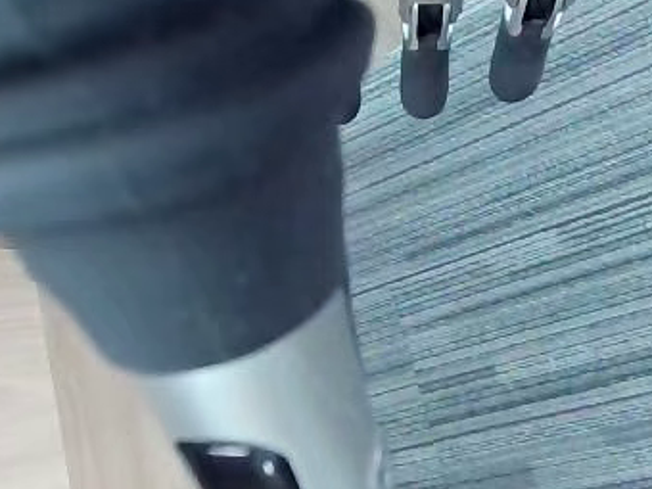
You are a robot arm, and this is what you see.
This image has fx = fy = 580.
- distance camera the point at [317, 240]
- It's roughly 2.6 inches from the lens.
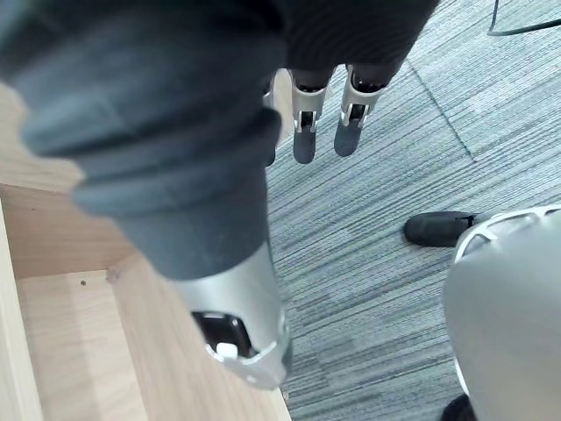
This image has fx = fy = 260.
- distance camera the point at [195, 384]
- It's roughly 25.5 inches from the lens.
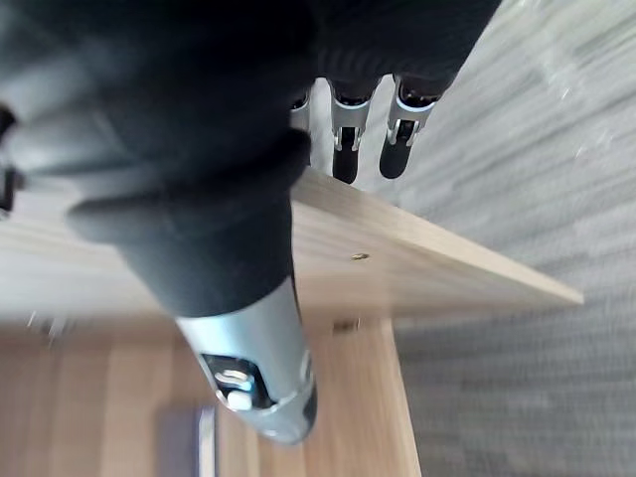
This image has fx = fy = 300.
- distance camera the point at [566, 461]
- It's roughly 20.8 inches from the lens.
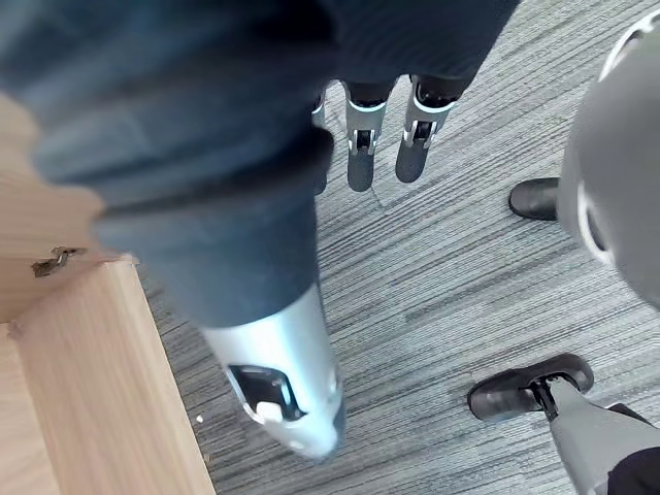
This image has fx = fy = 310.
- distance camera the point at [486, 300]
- It's roughly 21.4 inches from the lens.
